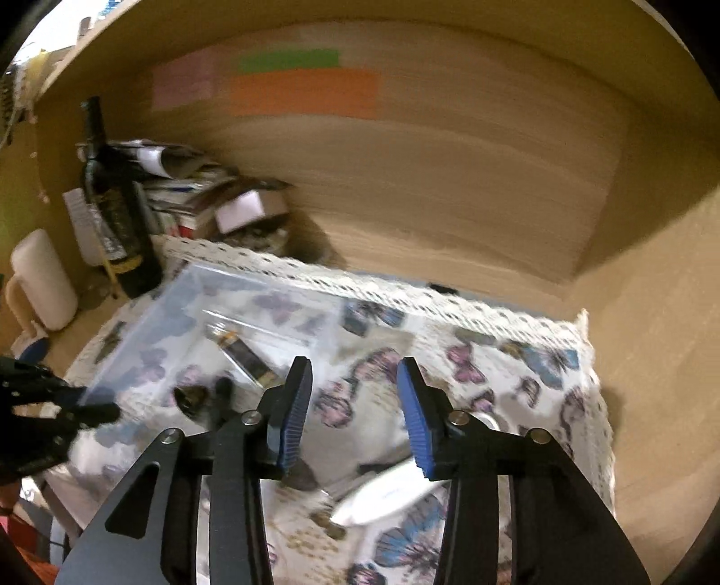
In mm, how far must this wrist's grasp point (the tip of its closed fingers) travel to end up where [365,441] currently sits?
113

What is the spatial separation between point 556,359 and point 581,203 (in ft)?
0.65

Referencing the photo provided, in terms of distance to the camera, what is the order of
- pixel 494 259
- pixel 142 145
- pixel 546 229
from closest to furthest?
pixel 142 145 → pixel 546 229 → pixel 494 259

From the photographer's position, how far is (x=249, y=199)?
0.30m

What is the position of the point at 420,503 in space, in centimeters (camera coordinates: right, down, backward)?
(5.2, 15.7, -16.7)

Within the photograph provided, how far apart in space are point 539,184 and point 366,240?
24.6 cm

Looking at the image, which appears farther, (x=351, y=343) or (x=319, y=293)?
(x=319, y=293)

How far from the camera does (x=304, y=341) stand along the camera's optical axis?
278mm

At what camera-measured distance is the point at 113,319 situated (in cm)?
27.5

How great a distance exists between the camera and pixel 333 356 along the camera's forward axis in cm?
26.9

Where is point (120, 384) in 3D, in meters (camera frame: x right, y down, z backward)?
(-0.244, 0.090, -0.205)

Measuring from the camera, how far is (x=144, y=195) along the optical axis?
26.2 cm

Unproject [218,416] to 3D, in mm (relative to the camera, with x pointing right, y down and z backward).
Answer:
(-110, 96, -194)

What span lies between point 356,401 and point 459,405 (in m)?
0.10

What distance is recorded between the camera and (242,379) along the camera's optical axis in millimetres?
239

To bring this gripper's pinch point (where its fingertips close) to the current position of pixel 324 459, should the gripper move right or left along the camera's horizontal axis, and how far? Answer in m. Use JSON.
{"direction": "left", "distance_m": 0.023}

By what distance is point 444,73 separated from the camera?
0.700ft

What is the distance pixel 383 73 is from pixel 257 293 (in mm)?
295

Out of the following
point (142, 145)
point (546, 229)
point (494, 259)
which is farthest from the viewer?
point (494, 259)

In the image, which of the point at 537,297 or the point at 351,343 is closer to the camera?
the point at 351,343

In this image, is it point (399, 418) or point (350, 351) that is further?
point (350, 351)

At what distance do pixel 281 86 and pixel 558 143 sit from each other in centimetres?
34.0

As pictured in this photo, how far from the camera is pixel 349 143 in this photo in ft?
0.98

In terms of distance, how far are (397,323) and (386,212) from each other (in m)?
0.14

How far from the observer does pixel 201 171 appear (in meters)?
0.32

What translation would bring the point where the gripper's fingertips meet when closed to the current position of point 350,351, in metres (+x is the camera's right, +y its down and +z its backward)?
(-0.004, 0.016, -0.146)

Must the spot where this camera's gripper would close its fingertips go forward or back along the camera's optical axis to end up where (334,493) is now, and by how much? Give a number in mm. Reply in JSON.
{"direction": "forward", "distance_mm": 42}
